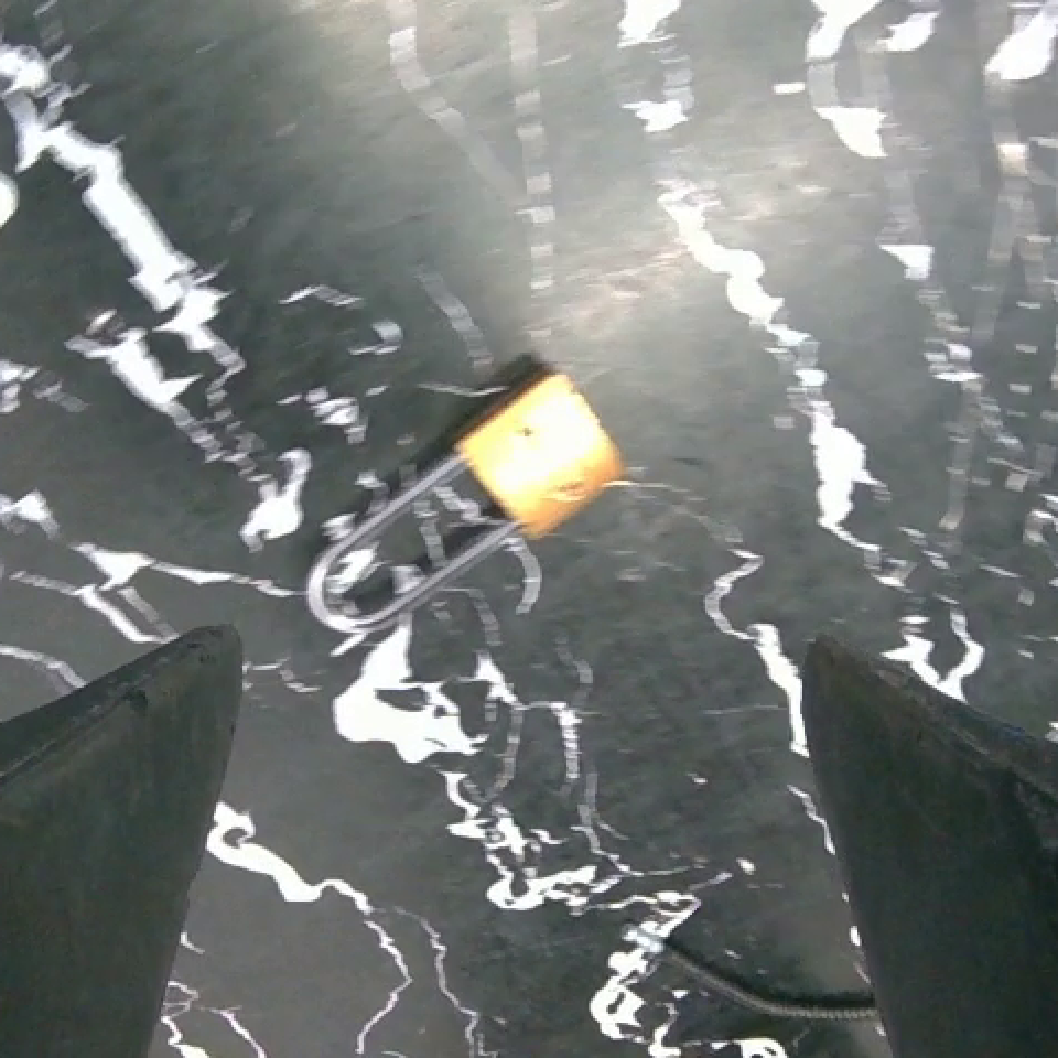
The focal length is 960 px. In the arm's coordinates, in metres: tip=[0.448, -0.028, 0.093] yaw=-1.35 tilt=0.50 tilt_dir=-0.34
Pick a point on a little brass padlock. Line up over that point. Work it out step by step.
Little brass padlock: pixel (538, 452)
Where the gripper would land: (431, 484)
Error right in the picture ≈ 0.022 m
Error up in the picture ≈ 0.007 m
Picture right, in the arm's axes = (cos(yaw), sin(yaw)) = (cos(-1.35), sin(-1.35)) = (0.219, -0.976)
Picture up, in the arm's axes = (-sin(yaw), cos(yaw)) = (0.976, 0.219)
Move = error right * picture right + error up * picture up = 0.022 * (0.219, -0.976) + 0.007 * (0.976, 0.219) = (0.012, -0.020) m
New position = tip + move = (0.448, -0.028) + (0.012, -0.020) = (0.460, -0.048) m
Distance to move = sqrt(0.012^2 + (-0.020)^2) = 0.023 m
Lined up already (within 0.02 m)? 0.023 >= 0.02, so no
